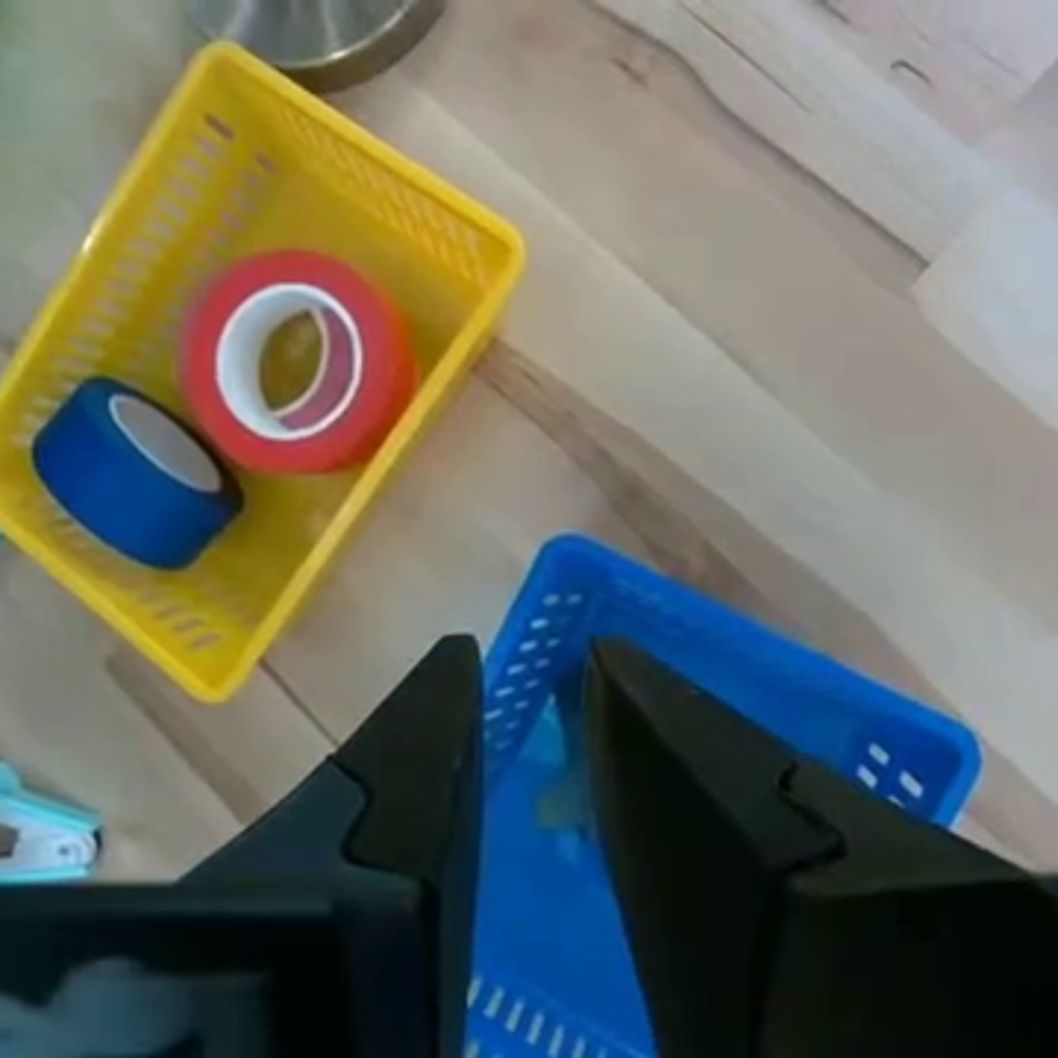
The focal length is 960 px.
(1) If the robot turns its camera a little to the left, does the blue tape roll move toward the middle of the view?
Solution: Yes.
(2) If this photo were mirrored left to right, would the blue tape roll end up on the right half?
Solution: Yes.
